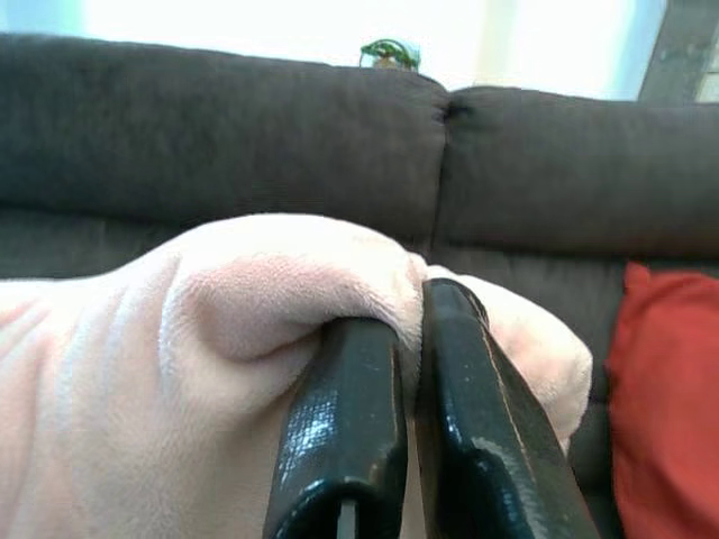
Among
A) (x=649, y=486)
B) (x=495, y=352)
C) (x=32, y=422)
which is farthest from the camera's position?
(x=649, y=486)

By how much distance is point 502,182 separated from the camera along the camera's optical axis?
56.2cm

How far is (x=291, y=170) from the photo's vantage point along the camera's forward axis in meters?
0.53

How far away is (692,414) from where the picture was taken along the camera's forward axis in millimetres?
487

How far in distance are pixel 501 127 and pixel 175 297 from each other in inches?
21.83

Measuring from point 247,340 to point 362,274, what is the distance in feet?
0.07

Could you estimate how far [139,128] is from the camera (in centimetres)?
50.9

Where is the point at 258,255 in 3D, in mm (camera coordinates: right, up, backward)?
(-17, 1, -76)

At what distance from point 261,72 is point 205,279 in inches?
20.76

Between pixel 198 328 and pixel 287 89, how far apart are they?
50.7 centimetres

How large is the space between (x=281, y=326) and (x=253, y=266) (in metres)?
0.01

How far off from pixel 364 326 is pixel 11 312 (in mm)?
95

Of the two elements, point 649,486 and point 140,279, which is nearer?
point 140,279

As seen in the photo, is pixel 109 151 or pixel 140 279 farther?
pixel 109 151

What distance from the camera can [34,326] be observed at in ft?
0.34

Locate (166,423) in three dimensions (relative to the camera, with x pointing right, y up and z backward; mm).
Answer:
(-32, -28, -76)

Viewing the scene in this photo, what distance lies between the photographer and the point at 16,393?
9.3cm

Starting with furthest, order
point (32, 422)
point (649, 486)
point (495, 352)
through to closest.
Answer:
point (649, 486), point (32, 422), point (495, 352)

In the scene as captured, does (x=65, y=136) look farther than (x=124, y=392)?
Yes

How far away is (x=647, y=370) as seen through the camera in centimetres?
53.5

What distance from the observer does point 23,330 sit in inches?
4.08

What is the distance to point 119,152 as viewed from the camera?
0.51m

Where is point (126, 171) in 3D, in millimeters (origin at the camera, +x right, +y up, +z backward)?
(-267, 102, -518)
